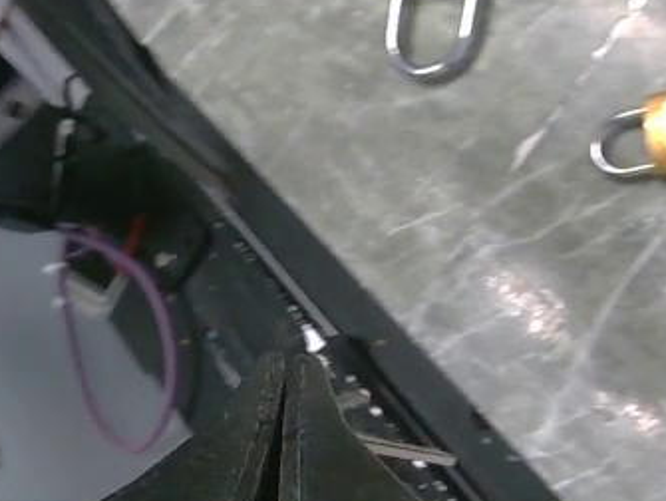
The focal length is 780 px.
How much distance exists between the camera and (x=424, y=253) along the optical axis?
0.426m

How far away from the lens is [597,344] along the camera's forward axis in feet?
1.181

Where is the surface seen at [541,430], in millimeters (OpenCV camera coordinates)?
(99, 86, 371)

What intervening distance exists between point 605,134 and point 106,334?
391 millimetres

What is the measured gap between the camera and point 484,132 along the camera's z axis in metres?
0.412

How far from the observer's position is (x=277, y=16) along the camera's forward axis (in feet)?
1.714

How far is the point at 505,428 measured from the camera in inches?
15.04

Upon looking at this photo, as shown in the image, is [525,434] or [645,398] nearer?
[645,398]

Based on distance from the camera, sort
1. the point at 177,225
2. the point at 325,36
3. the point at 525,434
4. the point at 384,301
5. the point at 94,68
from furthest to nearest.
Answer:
the point at 177,225 > the point at 325,36 > the point at 384,301 > the point at 525,434 > the point at 94,68

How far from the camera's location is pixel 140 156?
0.579 meters

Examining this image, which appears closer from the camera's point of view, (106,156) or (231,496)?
(231,496)

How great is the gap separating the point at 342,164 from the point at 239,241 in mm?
94

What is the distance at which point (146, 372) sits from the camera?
1.821ft

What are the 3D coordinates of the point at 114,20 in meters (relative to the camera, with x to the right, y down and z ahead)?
(-0.056, -0.058, 0.199)

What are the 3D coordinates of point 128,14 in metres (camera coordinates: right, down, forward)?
(-0.166, -0.190, 0.633)

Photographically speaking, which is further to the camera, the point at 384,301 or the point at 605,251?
the point at 384,301

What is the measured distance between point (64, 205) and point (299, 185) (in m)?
0.169

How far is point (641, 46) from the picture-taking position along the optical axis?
36.6cm

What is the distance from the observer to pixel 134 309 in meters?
0.572

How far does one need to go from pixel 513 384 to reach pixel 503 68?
0.162 m

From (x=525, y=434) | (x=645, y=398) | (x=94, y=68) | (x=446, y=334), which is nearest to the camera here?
(x=94, y=68)

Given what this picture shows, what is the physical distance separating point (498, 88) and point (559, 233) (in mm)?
86

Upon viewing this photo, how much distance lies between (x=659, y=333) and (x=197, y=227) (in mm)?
309
